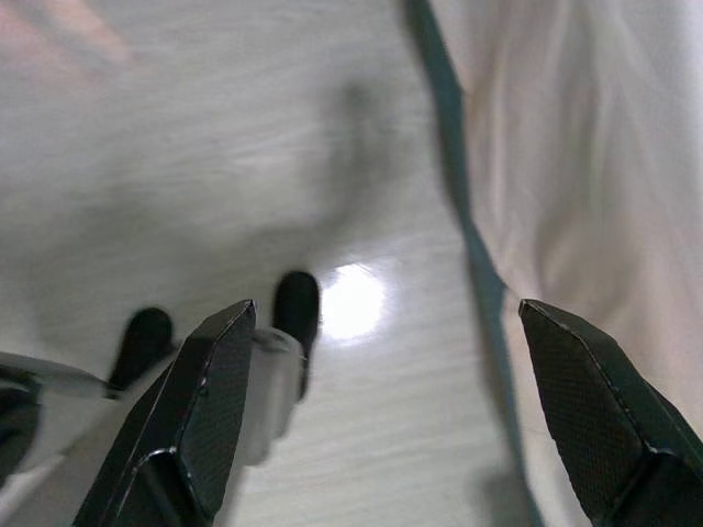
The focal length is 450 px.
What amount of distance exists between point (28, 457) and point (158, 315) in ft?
1.059

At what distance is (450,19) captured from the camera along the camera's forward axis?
1.216 feet

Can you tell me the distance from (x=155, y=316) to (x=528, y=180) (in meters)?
0.570

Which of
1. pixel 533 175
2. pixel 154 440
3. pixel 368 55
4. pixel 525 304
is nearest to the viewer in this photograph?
pixel 154 440

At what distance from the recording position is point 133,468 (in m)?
0.064

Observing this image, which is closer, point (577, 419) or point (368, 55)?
point (577, 419)

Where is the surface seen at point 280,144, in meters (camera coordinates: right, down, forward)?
(-0.106, -0.170, 0.659)

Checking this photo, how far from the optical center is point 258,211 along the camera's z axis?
2.190 feet

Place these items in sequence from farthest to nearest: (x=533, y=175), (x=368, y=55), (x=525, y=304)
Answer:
(x=368, y=55) → (x=533, y=175) → (x=525, y=304)

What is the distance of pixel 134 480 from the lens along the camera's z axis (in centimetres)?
6.3

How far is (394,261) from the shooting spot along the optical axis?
67.6 cm

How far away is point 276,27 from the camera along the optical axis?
637mm

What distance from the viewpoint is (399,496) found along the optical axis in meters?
0.726

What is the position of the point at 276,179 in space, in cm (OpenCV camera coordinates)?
(-11.3, -11.8, 66.4)

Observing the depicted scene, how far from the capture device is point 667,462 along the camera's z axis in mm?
64

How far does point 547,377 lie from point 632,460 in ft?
0.101

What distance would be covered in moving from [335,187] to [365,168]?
0.052m

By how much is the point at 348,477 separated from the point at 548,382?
705mm

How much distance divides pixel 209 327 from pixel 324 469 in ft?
2.322

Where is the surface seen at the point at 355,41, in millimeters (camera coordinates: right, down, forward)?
(5, -313, 637)

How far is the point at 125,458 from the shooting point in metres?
0.065

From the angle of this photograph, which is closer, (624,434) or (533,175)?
(624,434)

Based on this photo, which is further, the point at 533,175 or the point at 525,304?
the point at 533,175
